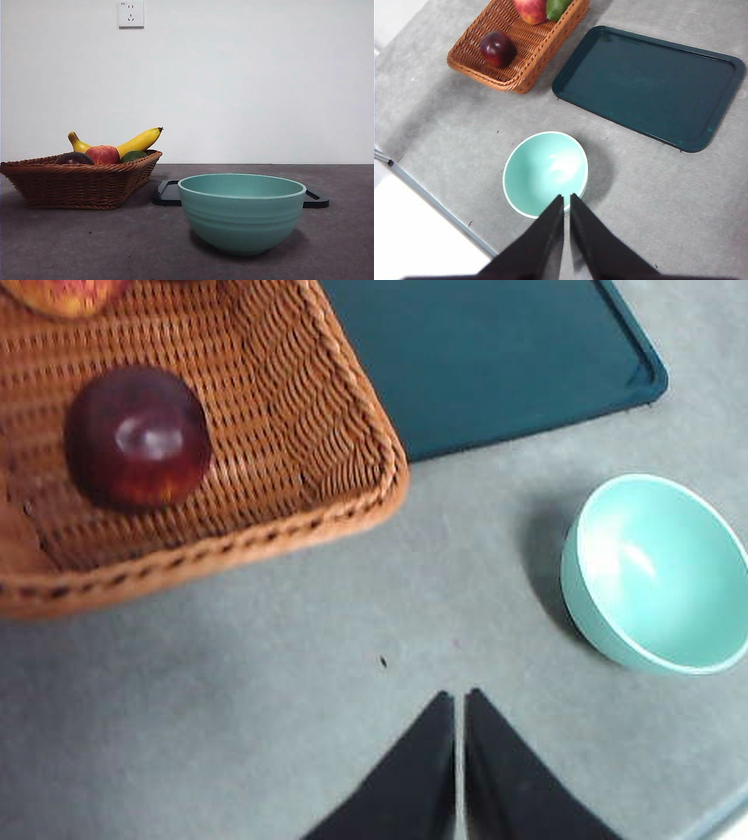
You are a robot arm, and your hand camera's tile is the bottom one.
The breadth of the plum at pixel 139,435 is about 6.1 centimeters.
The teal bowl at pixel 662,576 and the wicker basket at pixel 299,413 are 24.8 centimeters apart.
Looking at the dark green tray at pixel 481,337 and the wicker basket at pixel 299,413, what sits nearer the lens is the wicker basket.
